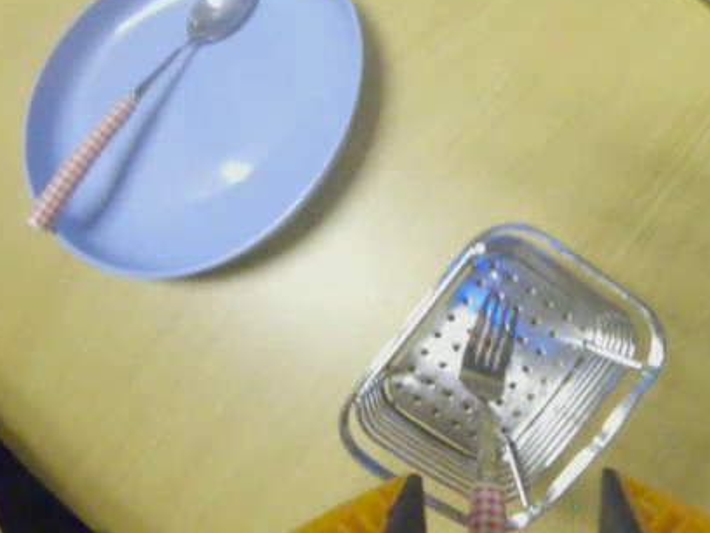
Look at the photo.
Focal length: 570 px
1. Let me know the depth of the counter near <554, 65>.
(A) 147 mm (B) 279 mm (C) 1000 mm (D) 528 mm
(B) 279 mm
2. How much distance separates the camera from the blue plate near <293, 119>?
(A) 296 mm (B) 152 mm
(A) 296 mm
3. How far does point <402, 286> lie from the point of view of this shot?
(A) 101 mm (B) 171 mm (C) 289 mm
(C) 289 mm
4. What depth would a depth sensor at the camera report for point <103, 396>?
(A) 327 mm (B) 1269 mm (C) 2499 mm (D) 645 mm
(A) 327 mm
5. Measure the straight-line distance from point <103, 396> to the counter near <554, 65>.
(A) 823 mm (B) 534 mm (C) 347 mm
(C) 347 mm
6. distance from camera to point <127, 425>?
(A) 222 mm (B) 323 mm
(B) 323 mm
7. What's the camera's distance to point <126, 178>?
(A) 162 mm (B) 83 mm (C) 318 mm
(C) 318 mm
